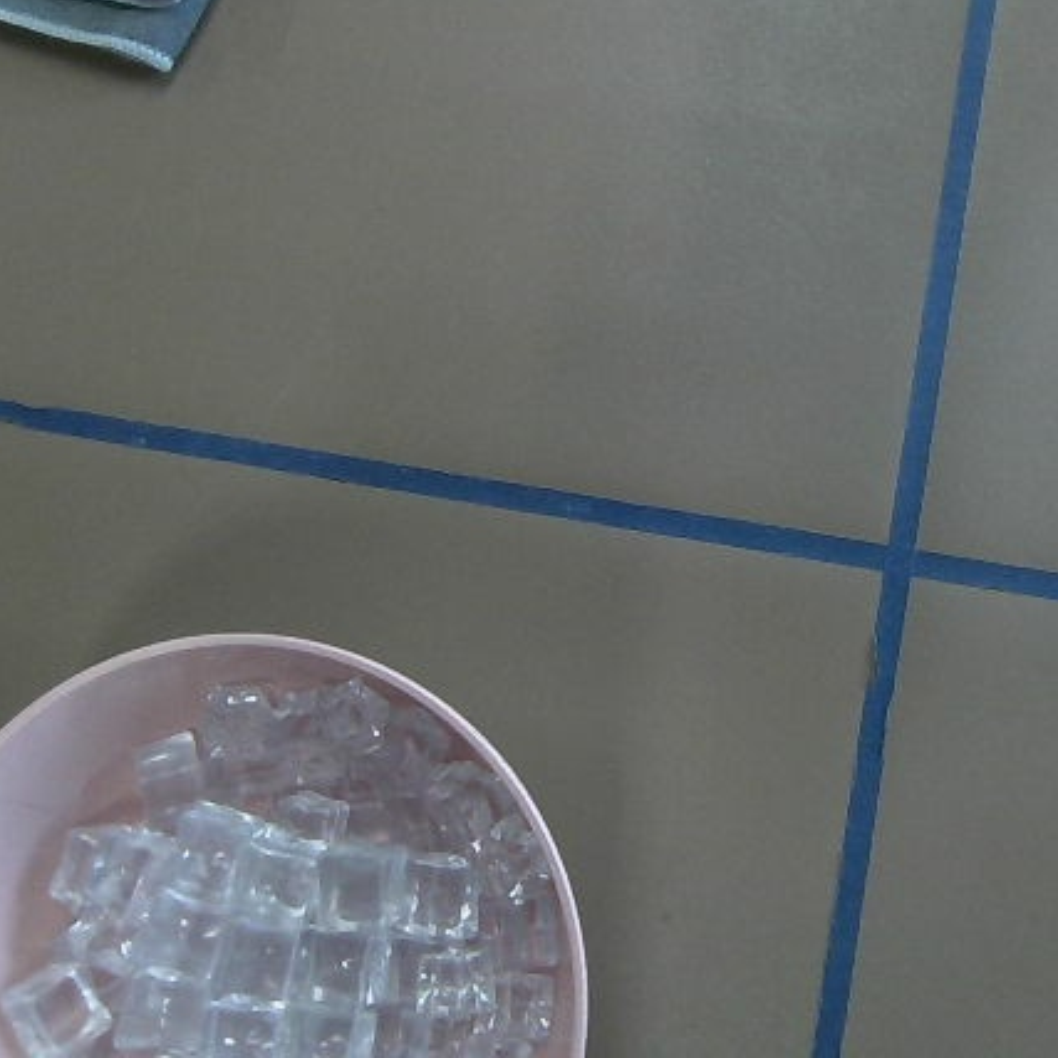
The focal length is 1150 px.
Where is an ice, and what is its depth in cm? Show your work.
Pixel: (162, 1009)
Edge pixels: (123, 1008), (205, 1013)
Size in pixels = sqrt((205 - 123)**2 + (1013 - 1008)**2) = 82 px
Physical size ~ 2.5 cm
Distance from the camera = focal length * physical size / size in pixels = 1150 * 2.5 / 82 = 35.1 cm
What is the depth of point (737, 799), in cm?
41.4
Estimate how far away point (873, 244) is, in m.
0.44
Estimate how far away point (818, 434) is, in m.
0.43
